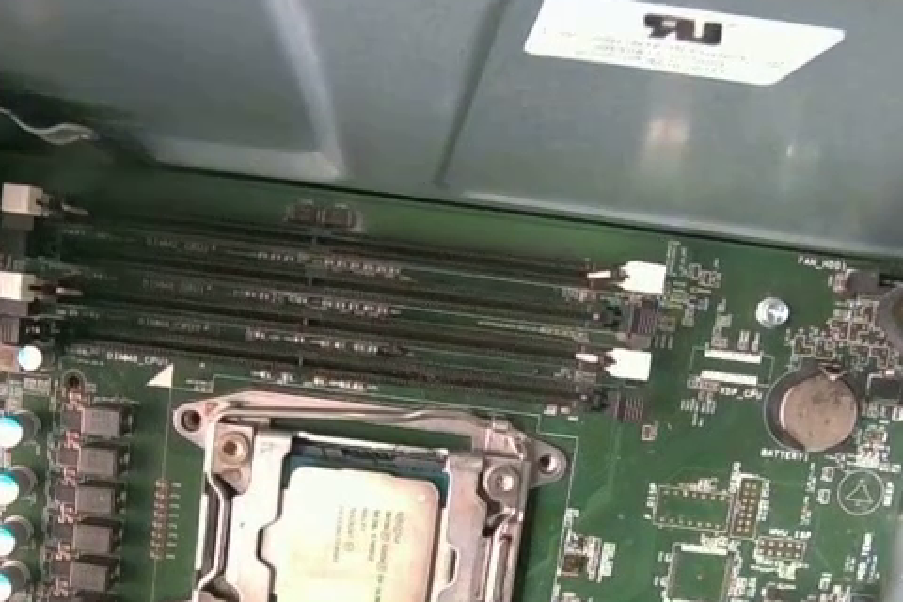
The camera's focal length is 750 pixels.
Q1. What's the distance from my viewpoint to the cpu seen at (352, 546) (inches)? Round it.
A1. Approximately 8 in

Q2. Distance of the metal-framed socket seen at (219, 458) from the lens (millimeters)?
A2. Approximately 193 mm

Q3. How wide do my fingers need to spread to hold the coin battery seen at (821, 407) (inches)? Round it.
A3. Approximately 1 in

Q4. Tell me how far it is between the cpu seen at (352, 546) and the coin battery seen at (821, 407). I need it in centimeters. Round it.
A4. Approximately 13 cm

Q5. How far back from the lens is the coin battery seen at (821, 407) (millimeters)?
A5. Approximately 193 mm

